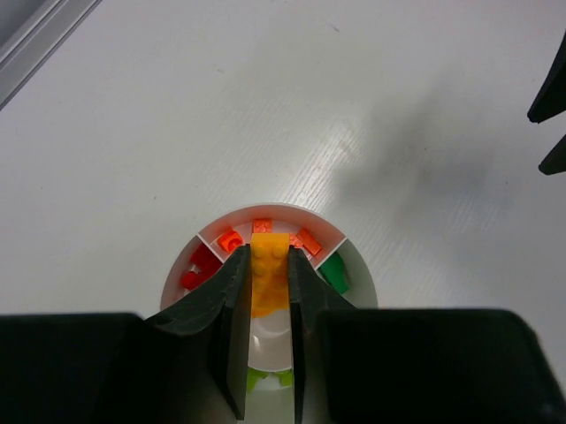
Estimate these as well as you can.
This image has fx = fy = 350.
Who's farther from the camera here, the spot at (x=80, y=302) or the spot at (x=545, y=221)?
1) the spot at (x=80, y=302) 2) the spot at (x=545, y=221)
2
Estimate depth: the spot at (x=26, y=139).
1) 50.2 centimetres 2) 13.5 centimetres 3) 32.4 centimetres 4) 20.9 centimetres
3
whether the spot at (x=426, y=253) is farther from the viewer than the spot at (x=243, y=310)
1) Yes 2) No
1
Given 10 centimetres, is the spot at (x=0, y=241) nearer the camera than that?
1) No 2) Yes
1
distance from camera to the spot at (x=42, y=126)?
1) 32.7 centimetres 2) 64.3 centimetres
1
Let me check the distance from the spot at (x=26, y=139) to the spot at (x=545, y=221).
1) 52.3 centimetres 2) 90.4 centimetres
1
